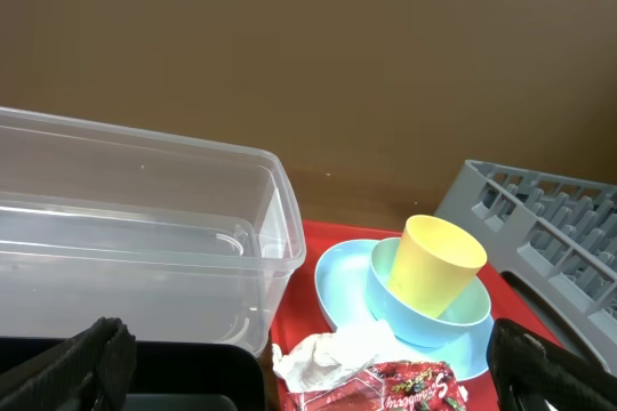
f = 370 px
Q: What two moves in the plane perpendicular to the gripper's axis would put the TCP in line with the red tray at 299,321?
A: Left: 0.010 meters; down: 0.161 meters.
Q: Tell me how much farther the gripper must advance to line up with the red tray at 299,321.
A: Approximately 0.177 meters.
